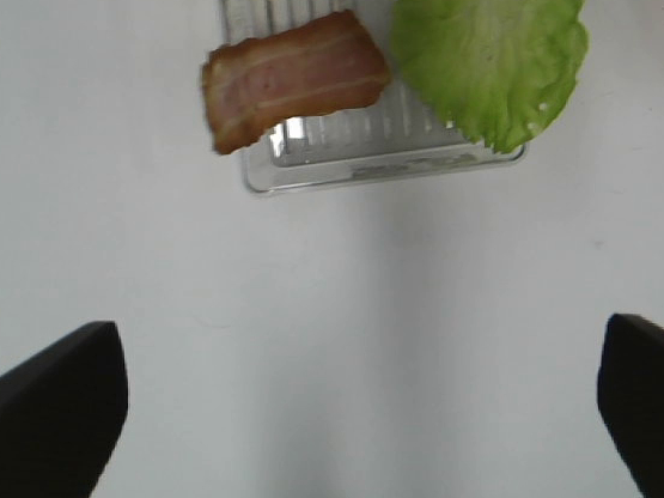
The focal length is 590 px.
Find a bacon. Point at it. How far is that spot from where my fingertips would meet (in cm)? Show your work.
Where the fingertips would meet: at (362, 360), depth ≈ 12.1 cm
Bacon: at (321, 68), depth ≈ 30.5 cm
Forward = object depth - fingertip depth = 30.5 - 12.1 = 18.4 cm
Right of the fingertips ≈ -2.1 cm
Down from the fingertips ≈ -10.2 cm
Straight-line distance = √(forward² + right² + down²) = √(18.4² + (-2.1)² + (-10.2)²) = 21.1 cm
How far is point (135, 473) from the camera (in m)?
0.34
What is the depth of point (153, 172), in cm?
31.6
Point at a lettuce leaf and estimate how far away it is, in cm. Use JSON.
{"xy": [491, 40], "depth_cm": 27.5}
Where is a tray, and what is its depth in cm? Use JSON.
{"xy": [395, 138], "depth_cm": 31.6}
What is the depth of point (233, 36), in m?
0.31
